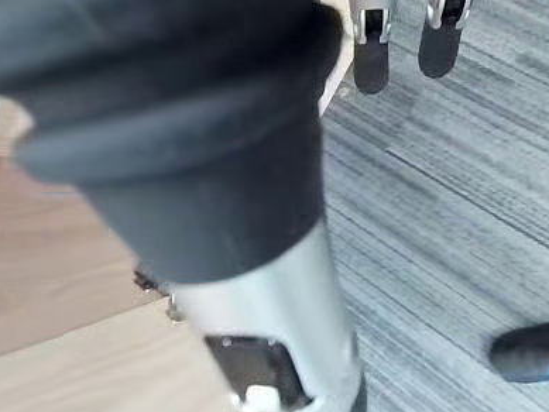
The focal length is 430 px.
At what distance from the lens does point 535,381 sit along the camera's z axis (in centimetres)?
51.3

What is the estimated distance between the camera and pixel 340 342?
83 mm

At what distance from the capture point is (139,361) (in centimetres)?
47.6

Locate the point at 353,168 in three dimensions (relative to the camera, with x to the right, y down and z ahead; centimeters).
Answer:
(11.7, -5.7, 62.9)

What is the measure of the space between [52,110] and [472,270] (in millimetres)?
592

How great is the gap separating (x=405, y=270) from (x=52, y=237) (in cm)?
45.6

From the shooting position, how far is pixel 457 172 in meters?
0.558

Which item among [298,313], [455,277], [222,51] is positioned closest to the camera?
[222,51]

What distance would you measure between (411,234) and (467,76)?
23.0cm

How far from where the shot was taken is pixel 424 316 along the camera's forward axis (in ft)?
1.942

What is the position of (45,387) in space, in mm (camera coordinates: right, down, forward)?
(-194, 155, 399)

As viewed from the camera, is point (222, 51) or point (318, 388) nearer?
point (222, 51)

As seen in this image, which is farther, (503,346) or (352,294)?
(352,294)

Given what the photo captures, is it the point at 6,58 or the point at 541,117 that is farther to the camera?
the point at 541,117

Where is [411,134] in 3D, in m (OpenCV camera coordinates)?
(0.192, -0.101, 0.585)

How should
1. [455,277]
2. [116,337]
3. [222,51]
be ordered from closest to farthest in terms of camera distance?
1. [222,51]
2. [116,337]
3. [455,277]

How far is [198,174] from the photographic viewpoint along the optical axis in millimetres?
54

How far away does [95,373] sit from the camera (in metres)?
0.436

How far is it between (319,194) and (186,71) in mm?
30

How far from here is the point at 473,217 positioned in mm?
553

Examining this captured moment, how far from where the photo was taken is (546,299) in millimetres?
518

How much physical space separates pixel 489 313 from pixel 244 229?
586 mm

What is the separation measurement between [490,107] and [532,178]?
0.349 feet
